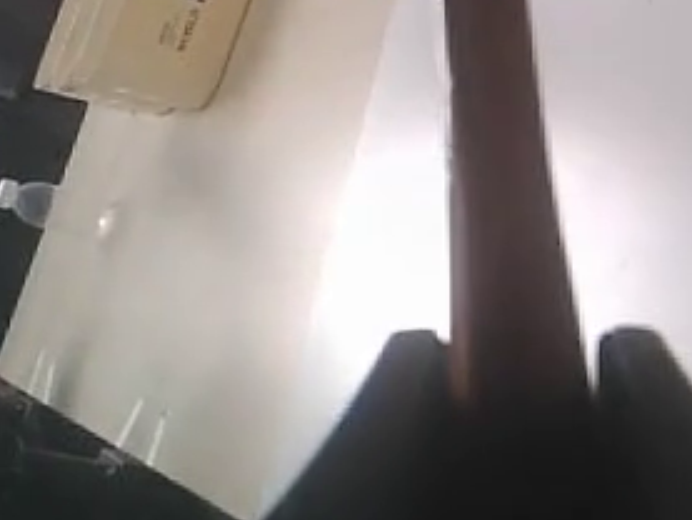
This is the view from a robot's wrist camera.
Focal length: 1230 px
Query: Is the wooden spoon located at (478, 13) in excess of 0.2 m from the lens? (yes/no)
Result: No.
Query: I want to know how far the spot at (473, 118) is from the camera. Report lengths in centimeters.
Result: 10.1 cm.
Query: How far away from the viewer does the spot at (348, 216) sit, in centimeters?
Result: 102.3 cm.
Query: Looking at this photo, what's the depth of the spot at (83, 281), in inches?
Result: 70.3 in.
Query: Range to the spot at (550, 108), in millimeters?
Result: 786 mm.
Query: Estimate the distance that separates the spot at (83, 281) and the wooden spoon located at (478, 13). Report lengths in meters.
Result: 1.727 m.
